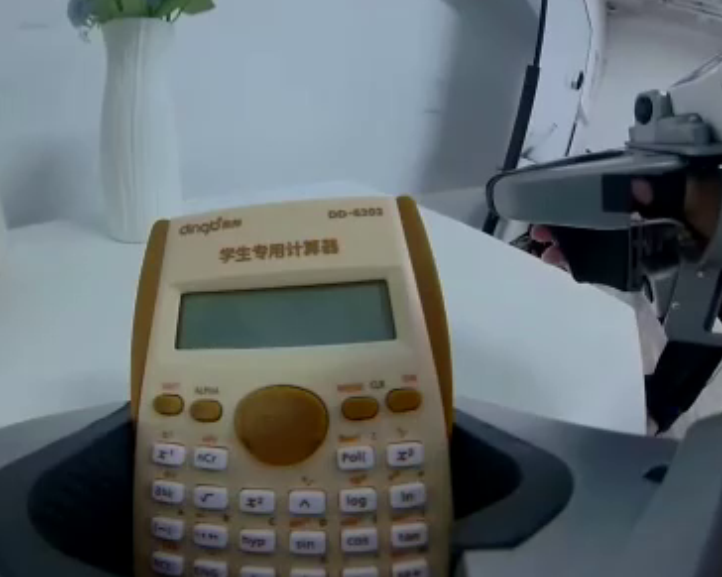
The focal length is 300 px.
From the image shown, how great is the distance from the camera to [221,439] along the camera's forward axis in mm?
75

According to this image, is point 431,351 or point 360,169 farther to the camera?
point 360,169

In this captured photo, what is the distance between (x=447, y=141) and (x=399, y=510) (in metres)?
1.234

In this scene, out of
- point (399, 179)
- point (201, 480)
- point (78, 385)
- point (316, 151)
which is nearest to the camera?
point (201, 480)

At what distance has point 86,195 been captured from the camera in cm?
34.0

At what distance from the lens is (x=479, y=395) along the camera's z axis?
21.5cm

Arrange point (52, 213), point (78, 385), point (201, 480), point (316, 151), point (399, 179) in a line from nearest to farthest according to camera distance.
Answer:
point (201, 480), point (78, 385), point (52, 213), point (316, 151), point (399, 179)

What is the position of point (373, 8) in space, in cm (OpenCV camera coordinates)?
(7.4, -68.7, 57.2)

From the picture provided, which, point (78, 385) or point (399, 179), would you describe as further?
point (399, 179)

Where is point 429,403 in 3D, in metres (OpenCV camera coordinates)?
(0.020, 0.033, 0.087)

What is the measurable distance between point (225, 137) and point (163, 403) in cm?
56.4

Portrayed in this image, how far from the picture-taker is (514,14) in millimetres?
1049

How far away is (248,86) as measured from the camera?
46.7cm

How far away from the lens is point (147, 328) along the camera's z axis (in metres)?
0.081

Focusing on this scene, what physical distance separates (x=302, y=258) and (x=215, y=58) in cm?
54.4

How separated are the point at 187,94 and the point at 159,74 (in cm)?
24.6

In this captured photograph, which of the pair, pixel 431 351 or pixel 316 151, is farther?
pixel 316 151

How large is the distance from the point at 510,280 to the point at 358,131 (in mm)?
576

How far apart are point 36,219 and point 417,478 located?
589mm

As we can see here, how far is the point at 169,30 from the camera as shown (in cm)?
18.4

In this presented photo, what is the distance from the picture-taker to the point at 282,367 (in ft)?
0.275

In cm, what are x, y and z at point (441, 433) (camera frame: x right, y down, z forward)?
(2.4, 4.1, 8.5)

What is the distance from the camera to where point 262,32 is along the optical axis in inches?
16.71
